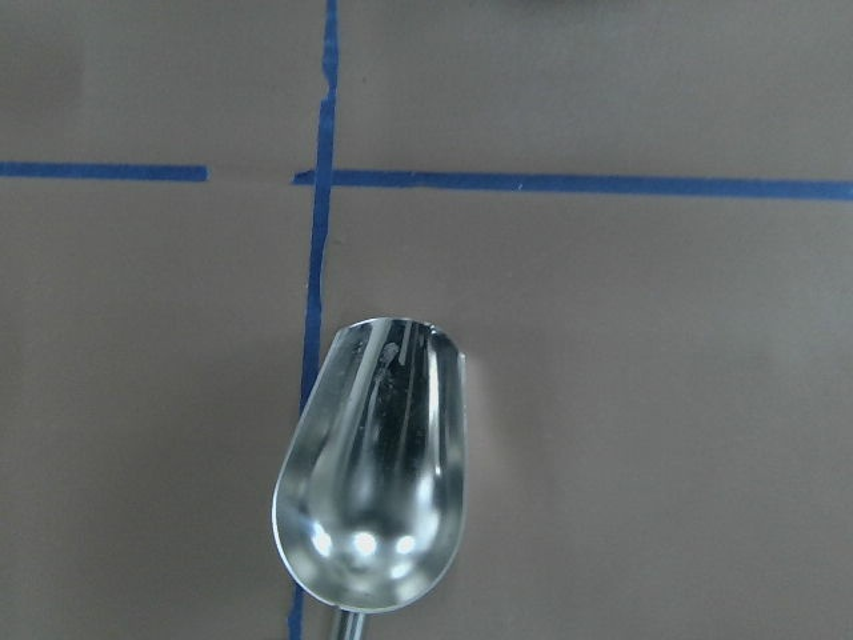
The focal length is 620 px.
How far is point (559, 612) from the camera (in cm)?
33.6
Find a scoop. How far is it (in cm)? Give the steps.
Location: (387, 554)
Edges: (366, 614), (372, 319)
Size in pixels = √((372 − 366)² + (614 − 319)²) = 295 px
Physical size ≈ 15.1 cm
Depth = focal length × physical size / size in pixels = 620 × 15.1 / 295 = 31.7 cm
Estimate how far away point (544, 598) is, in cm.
33.7
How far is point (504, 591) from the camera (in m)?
0.341
